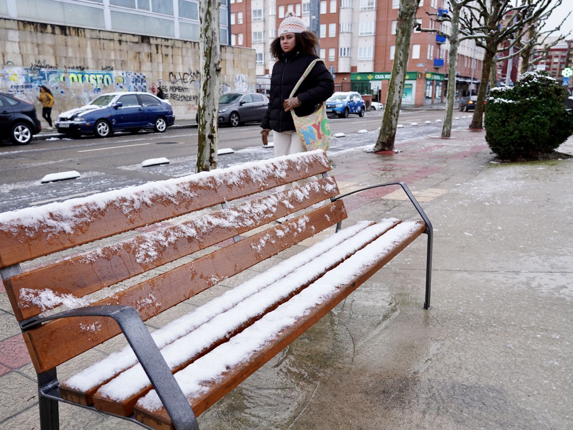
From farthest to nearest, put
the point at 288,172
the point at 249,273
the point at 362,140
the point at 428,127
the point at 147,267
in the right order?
the point at 428,127 → the point at 362,140 → the point at 249,273 → the point at 288,172 → the point at 147,267

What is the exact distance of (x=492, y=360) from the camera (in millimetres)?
2776

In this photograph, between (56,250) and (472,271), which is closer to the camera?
(56,250)

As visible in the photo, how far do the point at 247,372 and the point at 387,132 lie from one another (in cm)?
1096

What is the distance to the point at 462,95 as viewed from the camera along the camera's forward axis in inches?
3169

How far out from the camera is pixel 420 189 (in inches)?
297

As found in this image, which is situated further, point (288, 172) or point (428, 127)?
point (428, 127)

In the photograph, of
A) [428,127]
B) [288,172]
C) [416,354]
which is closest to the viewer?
[416,354]

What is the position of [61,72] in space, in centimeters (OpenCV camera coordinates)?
(-1005, -636, 2264)

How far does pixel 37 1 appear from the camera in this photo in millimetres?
22360

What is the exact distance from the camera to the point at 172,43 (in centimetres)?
2792

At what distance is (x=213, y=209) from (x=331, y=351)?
3.64 meters

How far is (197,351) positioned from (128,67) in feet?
86.3

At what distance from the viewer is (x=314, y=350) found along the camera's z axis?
290 cm

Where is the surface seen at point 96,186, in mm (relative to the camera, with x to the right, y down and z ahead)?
(-3007, -443, 8002)

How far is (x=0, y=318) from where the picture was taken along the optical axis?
10.5 ft

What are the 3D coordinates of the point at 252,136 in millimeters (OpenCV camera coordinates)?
(-1171, -2737, 17757)

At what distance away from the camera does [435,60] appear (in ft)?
212

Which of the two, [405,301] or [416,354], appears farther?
[405,301]

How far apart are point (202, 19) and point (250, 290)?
16.9 ft

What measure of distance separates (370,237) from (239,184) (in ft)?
3.29

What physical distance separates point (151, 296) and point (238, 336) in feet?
1.35

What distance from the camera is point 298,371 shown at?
267cm
